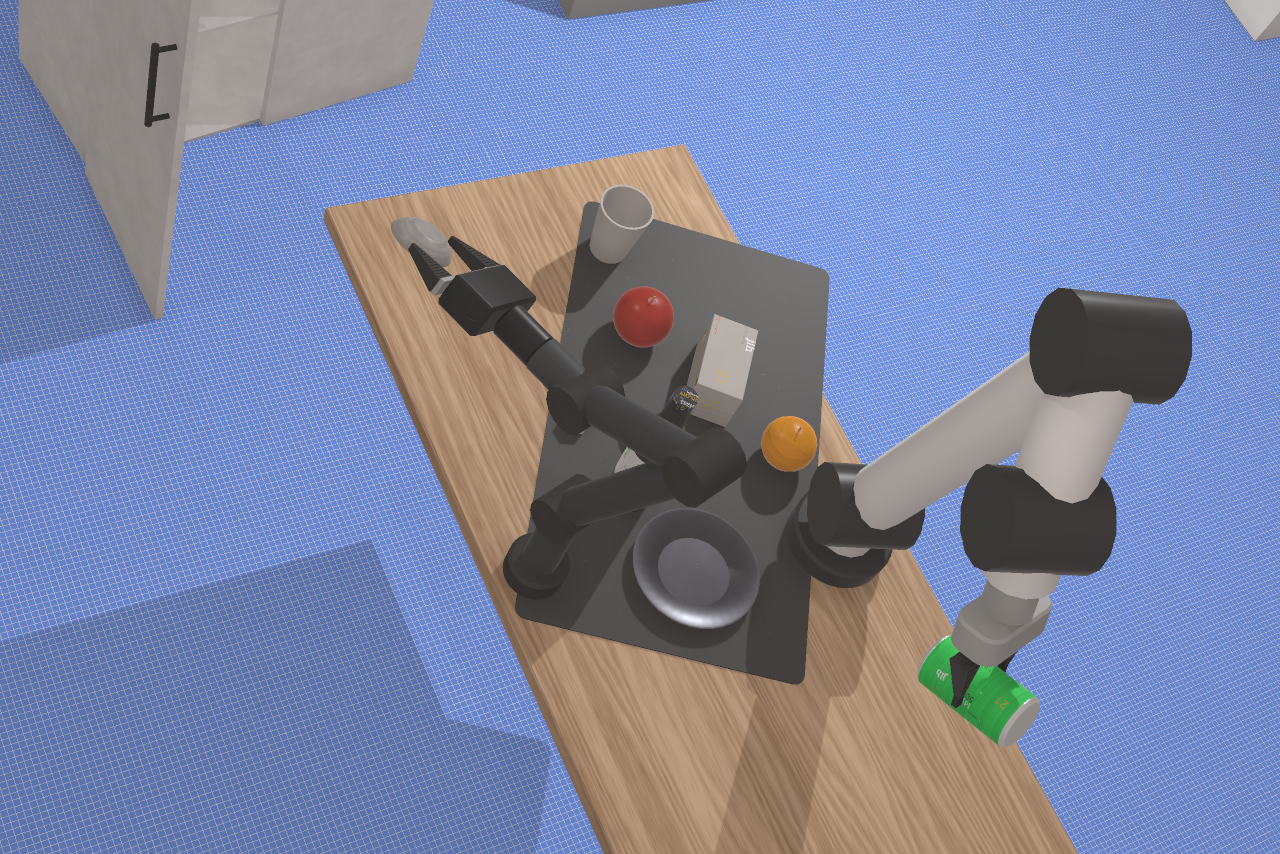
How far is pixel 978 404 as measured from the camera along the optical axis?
5.858 ft

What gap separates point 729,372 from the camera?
2204 millimetres

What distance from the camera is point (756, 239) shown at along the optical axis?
3312 millimetres

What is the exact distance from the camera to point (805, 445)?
218.8 cm

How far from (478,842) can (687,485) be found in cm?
106.8

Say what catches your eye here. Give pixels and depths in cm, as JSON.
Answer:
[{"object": "cup", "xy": [620, 222], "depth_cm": 233.3}, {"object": "bowl", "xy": [422, 238], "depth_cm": 183.8}]

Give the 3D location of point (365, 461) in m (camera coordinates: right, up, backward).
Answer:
(-0.455, -0.057, -2.793)

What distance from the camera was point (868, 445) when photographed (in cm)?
313.1

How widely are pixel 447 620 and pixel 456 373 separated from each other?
25.72 inches

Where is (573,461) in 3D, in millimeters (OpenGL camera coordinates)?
(-85, -44, -2143)

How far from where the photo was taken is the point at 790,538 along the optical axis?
85.34 inches

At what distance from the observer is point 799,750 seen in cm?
203.0

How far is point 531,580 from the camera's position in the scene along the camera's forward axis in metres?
2.00

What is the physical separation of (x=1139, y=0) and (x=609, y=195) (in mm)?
2316

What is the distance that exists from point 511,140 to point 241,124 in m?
0.51

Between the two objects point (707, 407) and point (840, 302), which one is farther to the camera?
point (840, 302)

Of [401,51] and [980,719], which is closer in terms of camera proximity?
[980,719]

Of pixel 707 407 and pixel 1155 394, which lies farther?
pixel 707 407
